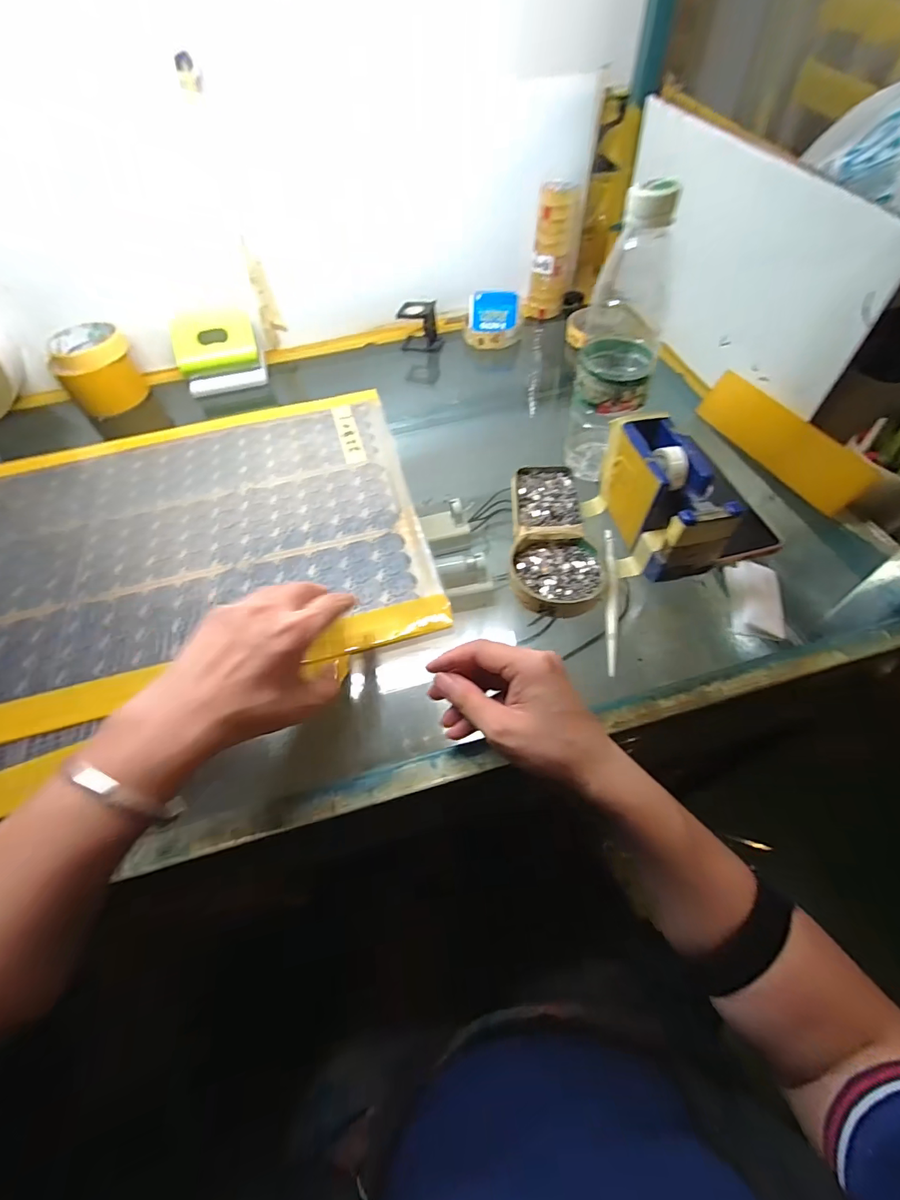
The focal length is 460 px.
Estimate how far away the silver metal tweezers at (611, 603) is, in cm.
38.0
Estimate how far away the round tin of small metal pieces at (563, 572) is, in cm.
38.9
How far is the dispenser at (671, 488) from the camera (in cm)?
39.0
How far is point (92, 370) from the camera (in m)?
0.553
